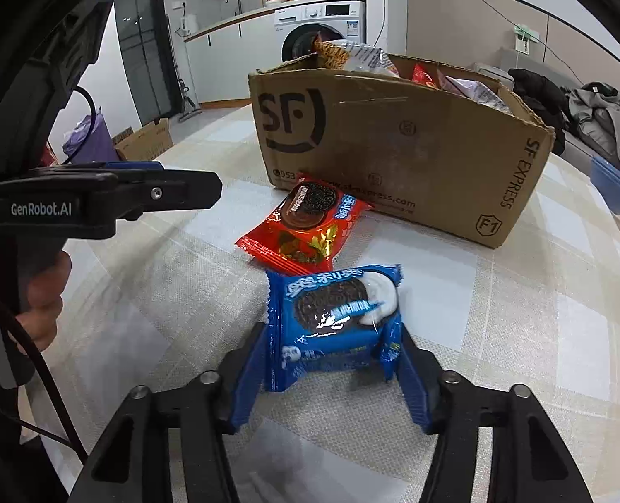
Of the spot at pixel x=179, y=102 and the spot at pixel x=413, y=468, the camera is farther from the spot at pixel x=179, y=102.
The z-distance from the camera to the spot at pixel x=414, y=392 is 7.3cm.
The camera's distance to the spot at pixel x=354, y=333 comes out to 9.8cm.
Of the spot at pixel x=522, y=266 and the spot at pixel x=334, y=417, the lower depth value goes to the spot at pixel x=334, y=417.
From the look of it, the spot at pixel x=417, y=194 is 16.9cm from the camera.
Going straight from the spot at pixel x=522, y=266 to the spot at pixel x=417, y=194 covers 10.4cm.
